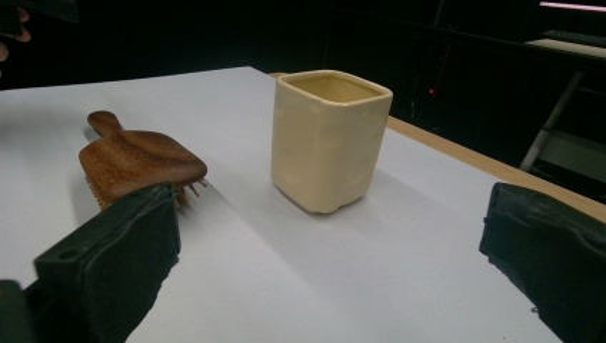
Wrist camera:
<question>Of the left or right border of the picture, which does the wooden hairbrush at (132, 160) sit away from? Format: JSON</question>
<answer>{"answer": "right"}</answer>
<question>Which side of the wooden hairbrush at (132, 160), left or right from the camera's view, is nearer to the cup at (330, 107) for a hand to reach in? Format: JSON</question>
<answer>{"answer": "right"}</answer>
